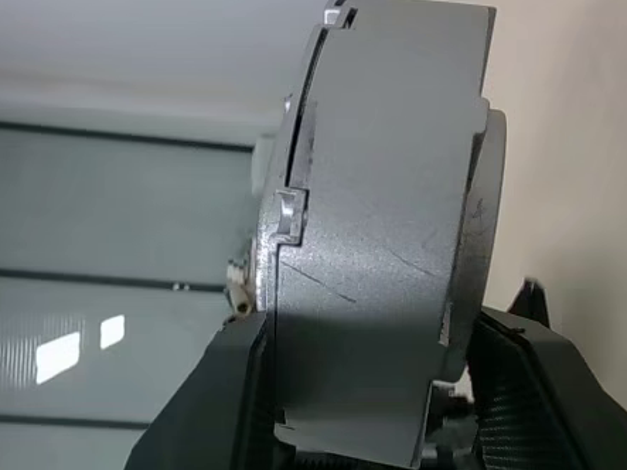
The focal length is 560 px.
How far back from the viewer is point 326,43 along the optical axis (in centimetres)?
9.3

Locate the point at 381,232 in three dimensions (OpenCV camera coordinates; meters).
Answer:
(0.010, 0.000, 0.081)

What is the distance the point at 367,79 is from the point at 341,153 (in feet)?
0.04

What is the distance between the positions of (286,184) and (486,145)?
0.104ft

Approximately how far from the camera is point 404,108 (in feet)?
0.28

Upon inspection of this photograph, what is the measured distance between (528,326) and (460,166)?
0.03m

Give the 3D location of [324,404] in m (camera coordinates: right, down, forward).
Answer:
(0.002, 0.027, 0.087)

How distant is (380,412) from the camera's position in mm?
86

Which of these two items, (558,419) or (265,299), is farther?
(265,299)

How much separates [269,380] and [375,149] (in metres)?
0.04

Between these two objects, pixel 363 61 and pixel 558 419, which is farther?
pixel 363 61

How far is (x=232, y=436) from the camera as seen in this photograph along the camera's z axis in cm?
6.1

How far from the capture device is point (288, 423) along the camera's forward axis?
0.09 meters

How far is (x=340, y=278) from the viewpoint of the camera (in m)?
0.08

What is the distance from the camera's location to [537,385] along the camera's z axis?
0.07m

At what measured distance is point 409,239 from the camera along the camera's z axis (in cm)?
8.0

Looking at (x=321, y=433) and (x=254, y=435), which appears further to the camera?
(x=321, y=433)

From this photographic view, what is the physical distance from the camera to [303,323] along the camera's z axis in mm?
85

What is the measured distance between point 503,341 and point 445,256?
0.048 feet

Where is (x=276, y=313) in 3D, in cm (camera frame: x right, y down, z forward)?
(-0.6, 1.2, 8.6)

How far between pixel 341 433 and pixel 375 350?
0.67 inches
